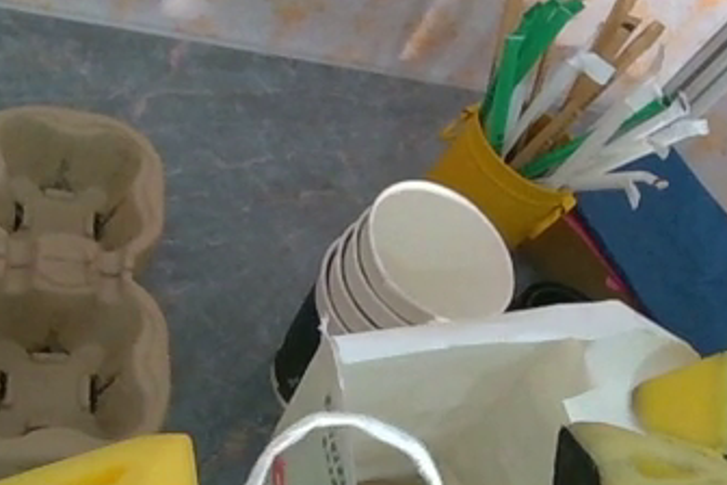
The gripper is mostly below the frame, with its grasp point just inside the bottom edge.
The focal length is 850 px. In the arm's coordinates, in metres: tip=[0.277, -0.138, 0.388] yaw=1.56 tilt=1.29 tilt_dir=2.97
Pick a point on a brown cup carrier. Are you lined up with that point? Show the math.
Brown cup carrier: pixel (55, 343)
Spot straight below the gripper: below the picture
Gap right in the picture ≈ -0.011 m
Gap up in the picture ≈ 0.210 m
Picture right, in the arm's axes = (cos(yaw), sin(yaw)) = (cos(1.56), sin(1.56)) = (0.011, 1.000)
Picture up, in the arm's axes = (-sin(yaw), cos(yaw)) = (-1.000, 0.011)
Move = gap right × picture right + gap up × picture up = -0.011 × (0.011, 1.000) + 0.210 × (-1.000, 0.011) = (-0.210, -0.009) m
New position = tip + move = (0.277, -0.138) + (-0.210, -0.009) = (0.067, -0.147) m
Distance to move = √((-0.210)² + (-0.009)²) = 0.210 m
Lined up (within 0.02 m)? 0.210 ≥ 0.02, so no
